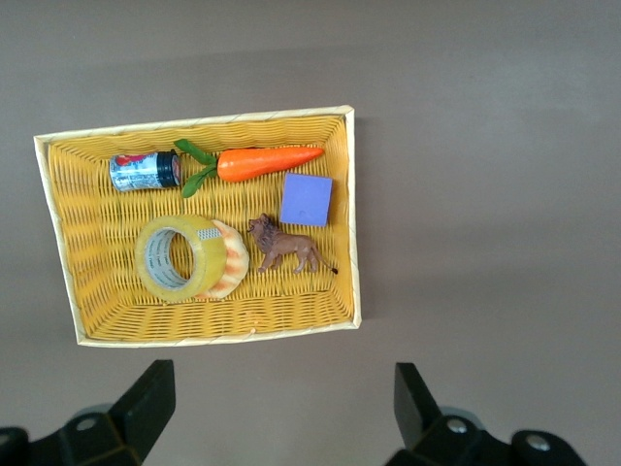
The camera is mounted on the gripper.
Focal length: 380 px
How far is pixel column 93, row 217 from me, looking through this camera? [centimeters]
52.3 cm.
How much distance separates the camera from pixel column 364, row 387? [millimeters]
594 mm.
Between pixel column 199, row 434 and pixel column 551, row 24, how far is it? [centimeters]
80.0 cm.
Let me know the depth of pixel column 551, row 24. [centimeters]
50.9 cm.
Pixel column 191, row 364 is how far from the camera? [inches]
22.9 in.
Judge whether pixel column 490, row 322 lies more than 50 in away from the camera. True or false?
False.
